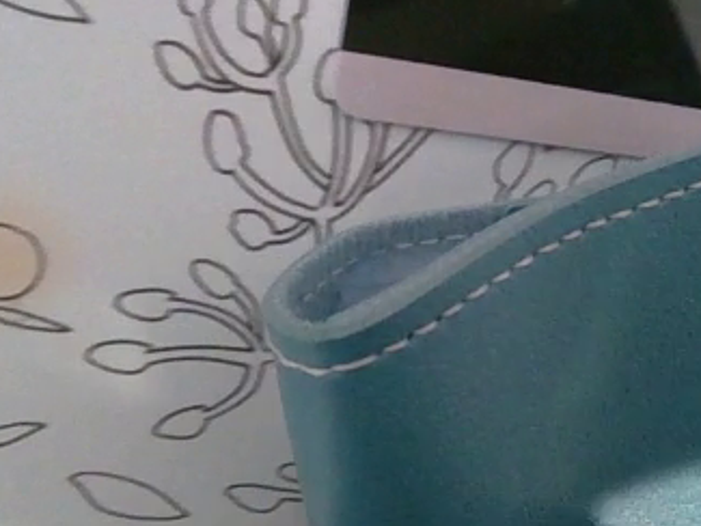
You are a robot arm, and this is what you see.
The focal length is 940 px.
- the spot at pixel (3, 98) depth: 77 mm.
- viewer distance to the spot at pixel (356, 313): 74 mm.
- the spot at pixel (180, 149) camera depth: 83 mm.
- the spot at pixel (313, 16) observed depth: 82 mm.
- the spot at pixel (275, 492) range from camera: 96 mm.
